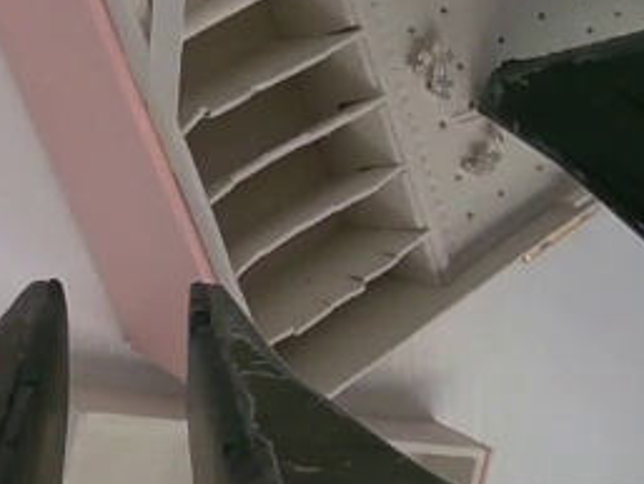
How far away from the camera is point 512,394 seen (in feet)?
1.494

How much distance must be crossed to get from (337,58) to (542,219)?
85 mm

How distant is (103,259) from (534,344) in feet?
0.676

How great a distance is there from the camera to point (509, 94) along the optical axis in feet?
0.971

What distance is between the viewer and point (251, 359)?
0.112 metres

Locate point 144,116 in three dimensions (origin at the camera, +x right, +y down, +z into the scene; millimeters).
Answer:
(-42, -29, 246)

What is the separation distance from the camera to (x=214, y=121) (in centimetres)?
27.2

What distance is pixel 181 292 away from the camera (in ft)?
0.927

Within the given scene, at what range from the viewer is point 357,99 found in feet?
0.933

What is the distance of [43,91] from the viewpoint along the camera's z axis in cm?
29.0

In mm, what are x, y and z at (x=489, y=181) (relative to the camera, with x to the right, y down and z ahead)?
(46, -18, 317)

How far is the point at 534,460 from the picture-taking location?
471 mm

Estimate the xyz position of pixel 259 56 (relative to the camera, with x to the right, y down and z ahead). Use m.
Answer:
(-0.017, -0.047, 0.274)

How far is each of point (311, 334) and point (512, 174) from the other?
0.255 feet

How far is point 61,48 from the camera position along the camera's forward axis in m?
0.264

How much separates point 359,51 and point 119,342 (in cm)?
12.3

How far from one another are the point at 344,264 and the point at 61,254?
89mm

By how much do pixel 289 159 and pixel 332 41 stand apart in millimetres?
34
